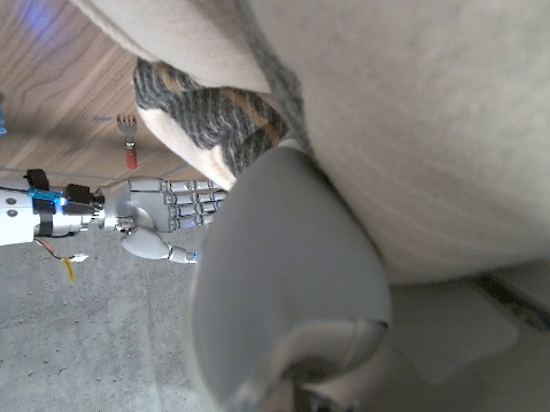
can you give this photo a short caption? robot hand reaching towards patterned fabric
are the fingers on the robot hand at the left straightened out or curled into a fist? they're mostly straightened out.
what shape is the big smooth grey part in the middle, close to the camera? it's rounded, a bit like an oval.
Determine whether the small fork at (129, 135) is located at a distance greater than 100 centimeters from the camera. (yes/no) No
Please determine whether the spot at pixel (129, 145) is closer to the camera than the spot at pixel (125, 67). (yes/no) No
Compute the norm of the vector from the spot at pixel (110, 154) to the small fork at (129, 135). Answer in cm. Roughly is fine. ~10 centimeters
